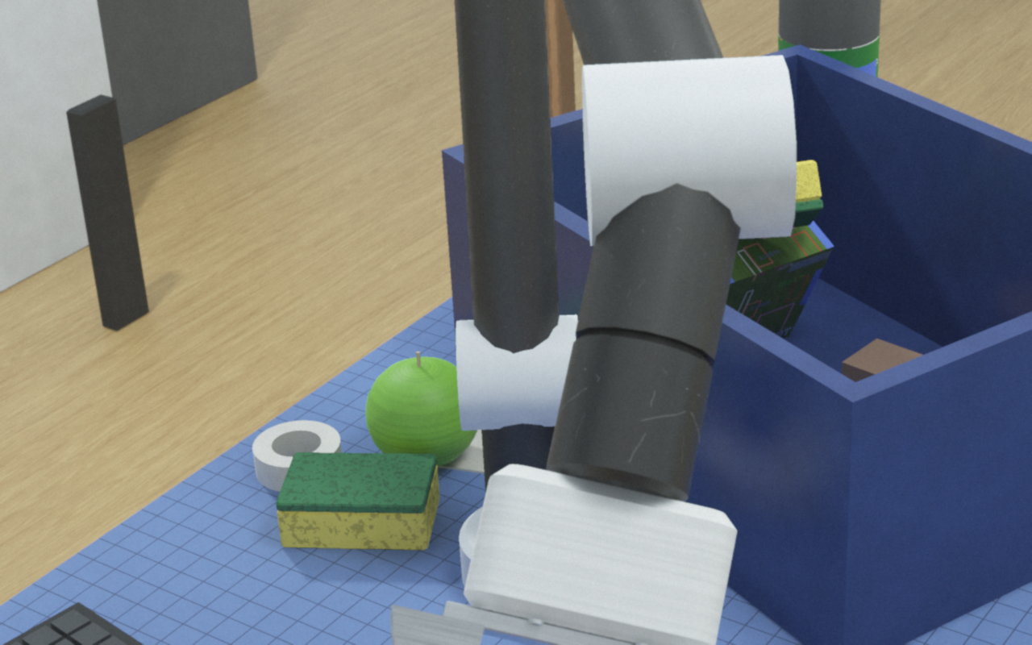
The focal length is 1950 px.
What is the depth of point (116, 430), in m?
2.714
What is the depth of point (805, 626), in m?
1.063
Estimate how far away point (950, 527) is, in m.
1.049
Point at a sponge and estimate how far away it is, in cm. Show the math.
Location: (359, 501)
Edges: (277, 499), (438, 502)
Size in the image = √((438 − 277)² + (502 − 499)²) = 161 px
Physical size ≈ 9.7 cm
Depth = focal length × physical size ÷ size in the image = 1950 × 9.7 ÷ 161 = 117.5 cm
